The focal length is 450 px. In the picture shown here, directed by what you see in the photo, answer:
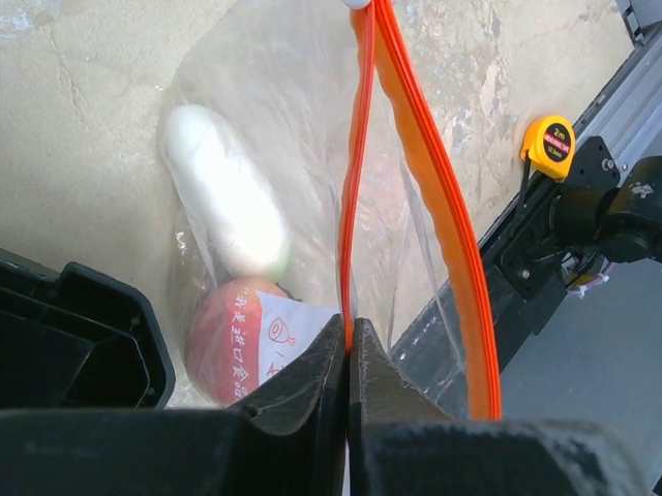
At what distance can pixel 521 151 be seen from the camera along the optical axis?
44.6 cm

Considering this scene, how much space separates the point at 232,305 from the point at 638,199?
0.336m

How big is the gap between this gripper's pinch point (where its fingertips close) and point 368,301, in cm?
25.0

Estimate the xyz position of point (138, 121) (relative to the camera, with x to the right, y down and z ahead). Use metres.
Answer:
(-0.128, -0.085, 0.311)

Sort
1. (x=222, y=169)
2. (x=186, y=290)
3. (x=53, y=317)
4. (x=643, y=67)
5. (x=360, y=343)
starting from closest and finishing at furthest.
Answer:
(x=360, y=343), (x=53, y=317), (x=222, y=169), (x=186, y=290), (x=643, y=67)

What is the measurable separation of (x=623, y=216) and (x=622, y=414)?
0.350 m

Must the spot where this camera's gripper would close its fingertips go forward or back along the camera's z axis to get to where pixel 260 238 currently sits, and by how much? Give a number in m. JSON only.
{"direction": "forward", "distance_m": 0.154}

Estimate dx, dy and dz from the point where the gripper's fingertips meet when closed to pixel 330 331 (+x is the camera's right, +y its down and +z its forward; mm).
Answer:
(-7, -2, -21)

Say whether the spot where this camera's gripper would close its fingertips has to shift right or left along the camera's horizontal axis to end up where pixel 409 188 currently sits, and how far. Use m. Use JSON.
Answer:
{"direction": "right", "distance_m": 0.063}

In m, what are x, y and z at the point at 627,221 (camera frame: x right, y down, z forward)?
(0.255, -0.023, 0.360)

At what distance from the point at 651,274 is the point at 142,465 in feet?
2.220

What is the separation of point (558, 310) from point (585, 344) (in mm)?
73

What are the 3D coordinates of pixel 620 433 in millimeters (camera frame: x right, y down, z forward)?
(389, 250, 560)

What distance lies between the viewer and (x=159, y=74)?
1.027ft

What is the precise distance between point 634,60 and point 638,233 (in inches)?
11.00

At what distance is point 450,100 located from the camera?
406mm

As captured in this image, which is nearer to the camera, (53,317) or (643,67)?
(53,317)

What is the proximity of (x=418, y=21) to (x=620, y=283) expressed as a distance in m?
0.403

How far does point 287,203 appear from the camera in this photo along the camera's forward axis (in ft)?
1.152

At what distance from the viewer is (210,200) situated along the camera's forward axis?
29.5 centimetres

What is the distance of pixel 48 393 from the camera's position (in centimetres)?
26.9

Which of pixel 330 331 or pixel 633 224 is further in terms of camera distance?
pixel 633 224

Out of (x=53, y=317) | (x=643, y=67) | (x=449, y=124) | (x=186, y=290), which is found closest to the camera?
(x=53, y=317)

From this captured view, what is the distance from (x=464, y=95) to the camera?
41.2 centimetres

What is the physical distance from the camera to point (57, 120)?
0.294m

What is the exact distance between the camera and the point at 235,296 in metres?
0.279

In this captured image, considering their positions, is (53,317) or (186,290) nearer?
(53,317)
